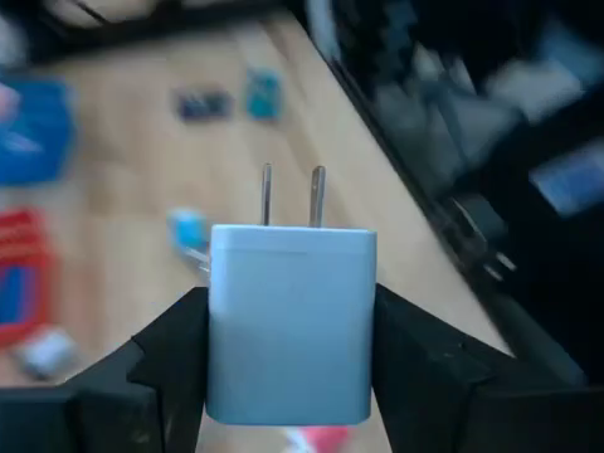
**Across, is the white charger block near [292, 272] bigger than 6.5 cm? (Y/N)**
N.

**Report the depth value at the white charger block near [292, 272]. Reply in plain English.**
Estimated at 8.9 cm.

